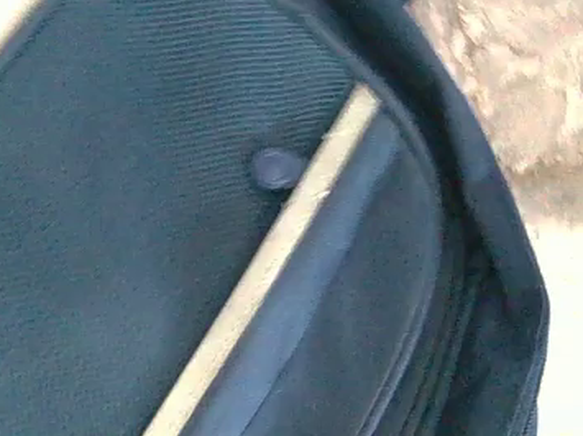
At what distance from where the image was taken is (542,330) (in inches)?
8.87

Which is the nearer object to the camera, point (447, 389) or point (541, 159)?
point (447, 389)

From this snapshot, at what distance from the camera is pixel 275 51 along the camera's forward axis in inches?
9.22

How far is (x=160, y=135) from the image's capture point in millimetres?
217

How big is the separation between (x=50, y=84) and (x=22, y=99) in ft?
0.035

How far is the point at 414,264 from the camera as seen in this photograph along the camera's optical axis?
0.227 metres

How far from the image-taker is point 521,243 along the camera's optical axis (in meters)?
0.234

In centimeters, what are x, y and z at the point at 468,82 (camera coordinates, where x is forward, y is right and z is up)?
(35.9, 9.1, 7.0)

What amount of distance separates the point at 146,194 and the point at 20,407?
7.9 cm

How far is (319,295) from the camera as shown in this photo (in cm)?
21.7

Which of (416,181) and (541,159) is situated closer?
(416,181)

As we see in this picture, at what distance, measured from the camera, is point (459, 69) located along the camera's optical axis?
35.9 cm

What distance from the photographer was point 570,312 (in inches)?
13.57

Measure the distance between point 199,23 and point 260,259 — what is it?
3.42 inches

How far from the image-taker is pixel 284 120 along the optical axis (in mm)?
229

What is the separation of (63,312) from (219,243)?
0.055 meters

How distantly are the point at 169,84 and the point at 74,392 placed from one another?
108 mm

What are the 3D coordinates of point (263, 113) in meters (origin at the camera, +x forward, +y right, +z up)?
(0.227, -0.010, 0.035)

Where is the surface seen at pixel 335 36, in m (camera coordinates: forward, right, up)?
(0.243, 0.015, 0.065)

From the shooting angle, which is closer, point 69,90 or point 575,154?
point 69,90

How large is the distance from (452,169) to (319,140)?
51 mm
